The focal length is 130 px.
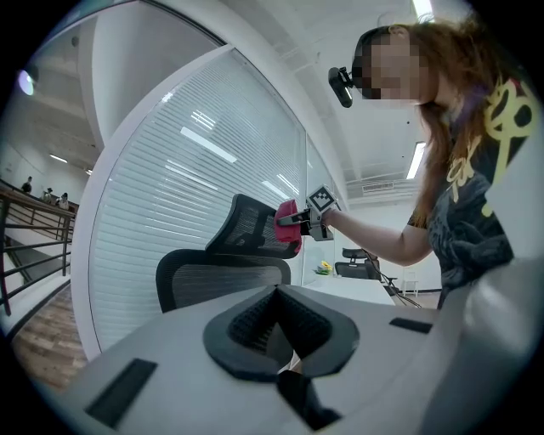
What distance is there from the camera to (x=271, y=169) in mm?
775

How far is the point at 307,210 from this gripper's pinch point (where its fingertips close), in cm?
29.1

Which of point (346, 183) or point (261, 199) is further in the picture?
point (346, 183)

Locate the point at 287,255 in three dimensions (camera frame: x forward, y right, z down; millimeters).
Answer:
(500, 57, 147)

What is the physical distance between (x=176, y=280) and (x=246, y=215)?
241 millimetres

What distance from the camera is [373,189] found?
309.6 cm

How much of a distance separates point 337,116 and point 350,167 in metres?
1.592

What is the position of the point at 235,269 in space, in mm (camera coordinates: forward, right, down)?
(404, -126, 172)

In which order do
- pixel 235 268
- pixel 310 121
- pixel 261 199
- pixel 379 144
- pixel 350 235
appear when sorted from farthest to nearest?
1. pixel 379 144
2. pixel 310 121
3. pixel 261 199
4. pixel 235 268
5. pixel 350 235

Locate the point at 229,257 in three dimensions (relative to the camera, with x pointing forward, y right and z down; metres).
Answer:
(0.383, -0.140, 0.121)

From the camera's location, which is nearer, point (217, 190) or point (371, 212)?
point (217, 190)

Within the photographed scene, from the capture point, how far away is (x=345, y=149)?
254.2 cm

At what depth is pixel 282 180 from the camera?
860 mm

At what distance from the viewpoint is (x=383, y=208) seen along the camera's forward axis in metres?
3.269

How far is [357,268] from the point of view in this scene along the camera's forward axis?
1344 millimetres

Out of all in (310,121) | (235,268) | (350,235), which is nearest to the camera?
(350,235)

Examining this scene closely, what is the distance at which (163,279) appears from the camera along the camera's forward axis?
0.715 ft

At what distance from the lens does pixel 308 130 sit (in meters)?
1.291

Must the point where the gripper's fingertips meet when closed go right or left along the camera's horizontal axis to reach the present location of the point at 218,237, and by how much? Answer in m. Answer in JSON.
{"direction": "left", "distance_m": 0.126}

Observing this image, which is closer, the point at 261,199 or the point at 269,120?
the point at 261,199

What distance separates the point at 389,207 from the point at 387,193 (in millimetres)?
603

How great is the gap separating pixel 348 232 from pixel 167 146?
63.7 centimetres

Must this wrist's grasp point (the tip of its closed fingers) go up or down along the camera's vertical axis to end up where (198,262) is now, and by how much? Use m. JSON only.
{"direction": "down", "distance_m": 0.066}

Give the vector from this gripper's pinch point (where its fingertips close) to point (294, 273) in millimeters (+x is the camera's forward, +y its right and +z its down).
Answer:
(743, 139, 337)

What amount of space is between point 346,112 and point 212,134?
8.335ft

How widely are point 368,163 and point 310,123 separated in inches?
93.81

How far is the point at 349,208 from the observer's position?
3.861 metres
